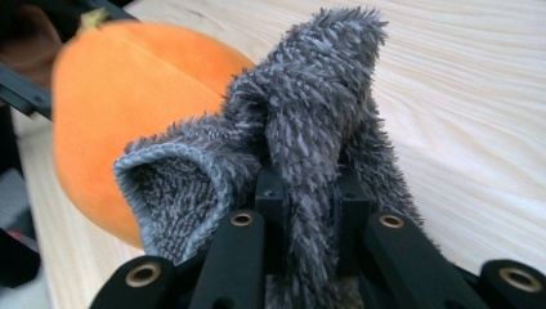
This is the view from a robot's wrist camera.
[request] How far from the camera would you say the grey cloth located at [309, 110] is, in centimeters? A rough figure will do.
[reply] ~8 cm
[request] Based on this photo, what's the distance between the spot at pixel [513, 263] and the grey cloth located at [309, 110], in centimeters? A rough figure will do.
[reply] ~6 cm
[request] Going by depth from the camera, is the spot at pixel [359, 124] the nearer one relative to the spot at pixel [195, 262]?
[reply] no
